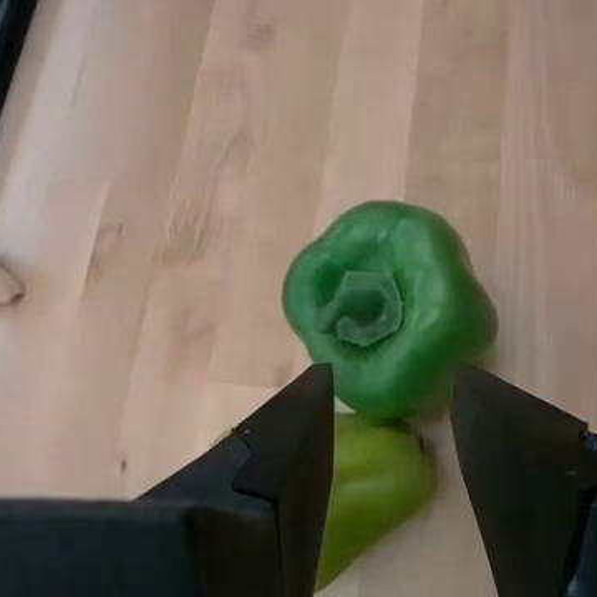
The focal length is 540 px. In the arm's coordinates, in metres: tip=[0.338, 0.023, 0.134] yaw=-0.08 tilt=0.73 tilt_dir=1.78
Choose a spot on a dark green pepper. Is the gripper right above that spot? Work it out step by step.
Dark green pepper: pixel (387, 307)
Going straight down, the gripper lands at: (448, 449)
Gap right in the picture ≈ -0.011 m
Gap up in the picture ≈ 0.041 m
Picture right, in the arm's axes = (cos(yaw), sin(yaw)) = (cos(-0.08), sin(-0.08)) = (0.997, -0.080)
Picture up, in the arm's axes = (-sin(yaw), cos(yaw)) = (0.080, 0.997)
Move = gap right × picture right + gap up × picture up = -0.011 × (0.997, -0.080) + 0.041 × (0.080, 0.997) = (-0.008, 0.042) m
New position = tip + move = (0.338, 0.023) + (-0.008, 0.042) = (0.330, 0.065) m
Distance to move = √((-0.008)² + 0.042²) = 0.043 m
Lined up (within 0.02 m)? 0.043 ≥ 0.02, so no
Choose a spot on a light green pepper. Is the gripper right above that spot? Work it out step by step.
Light green pepper: pixel (373, 481)
Going straight down, the gripper lands at: (448, 449)
Gap right in the picture ≈ -0.026 m
Gap up in the picture ≈ -0.014 m
Picture right, in the arm's axes = (cos(yaw), sin(yaw)) = (cos(-0.08), sin(-0.08)) = (0.997, -0.080)
Picture up, in the arm's axes = (-sin(yaw), cos(yaw)) = (0.080, 0.997)
Move = gap right × picture right + gap up × picture up = -0.026 × (0.997, -0.080) + (-0.014) × (0.080, 0.997) = (-0.027, -0.012) m
New position = tip + move = (0.338, 0.023) + (-0.027, -0.012) = (0.311, 0.011) m
Distance to move = √((-0.027)² + (-0.012)²) = 0.030 m
Lined up (within 0.02 m)? 0.030 ≥ 0.02, so no
